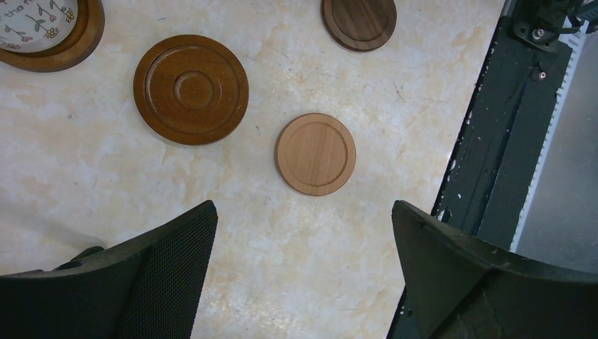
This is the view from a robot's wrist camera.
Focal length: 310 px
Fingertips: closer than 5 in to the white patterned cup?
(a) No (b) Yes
a
